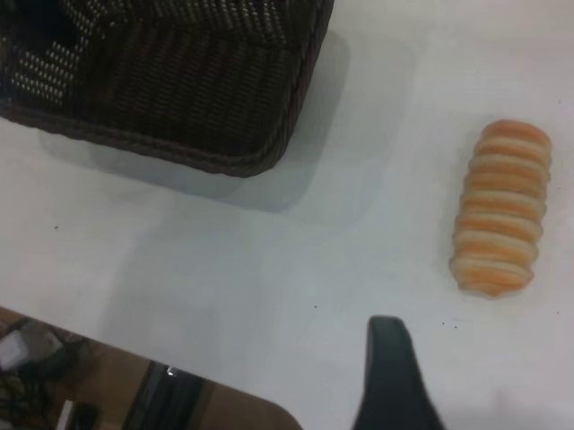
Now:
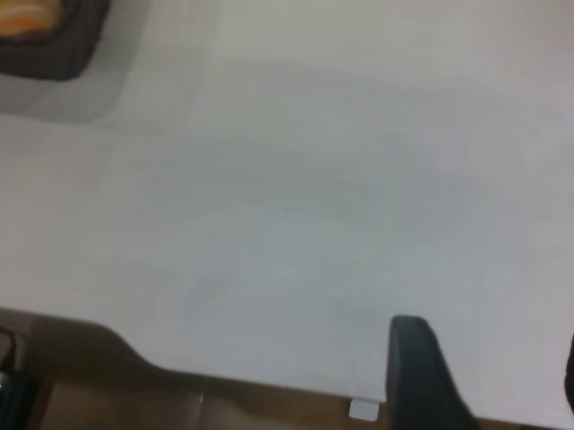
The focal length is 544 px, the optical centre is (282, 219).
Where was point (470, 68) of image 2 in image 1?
out of view
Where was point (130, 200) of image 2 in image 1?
[312, 289]
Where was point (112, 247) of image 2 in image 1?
[294, 334]
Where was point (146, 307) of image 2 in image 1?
[321, 397]
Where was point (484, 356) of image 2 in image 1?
out of view
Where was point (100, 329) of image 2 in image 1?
[279, 411]
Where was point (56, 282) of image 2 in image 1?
[245, 360]
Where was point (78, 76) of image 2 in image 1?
[273, 166]
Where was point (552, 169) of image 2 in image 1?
out of view
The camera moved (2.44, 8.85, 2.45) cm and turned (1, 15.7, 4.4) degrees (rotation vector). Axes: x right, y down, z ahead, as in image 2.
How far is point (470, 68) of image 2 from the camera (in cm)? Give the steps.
Same point in image 1: out of view, so can't triangulate
Depth ~ 49.2 cm
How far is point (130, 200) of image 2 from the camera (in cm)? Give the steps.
Same point in image 1: (312, 289)
Lens distortion: small
Corrected for the turn = (312, 289) rotated by (-1, -15.7, -4.4) degrees = (167, 304)
Parallax in y = 304 - 200 = 104 px
Pixels from centre = 304 - 219 = 85 px
Depth = (focal length * move down - pixels from centre * move ahead) / parallax = (544 * 8.85 - 85 * 2.45) / 104 = (4814.4 - 208.25) / 104 = 4606.15 / 104 = 44.3 cm
